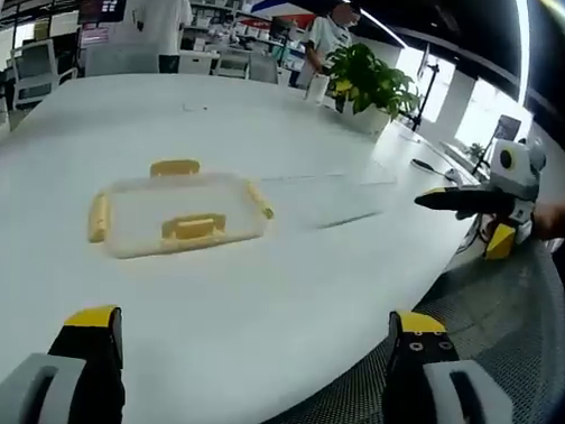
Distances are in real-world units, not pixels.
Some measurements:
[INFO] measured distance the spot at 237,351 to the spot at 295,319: 0.060 metres.
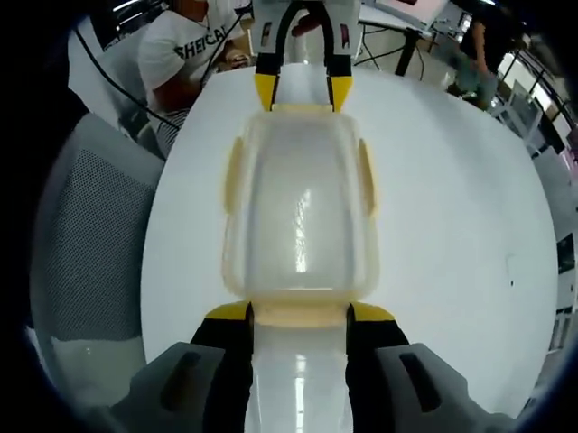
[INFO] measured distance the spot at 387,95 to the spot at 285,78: 0.204 metres.
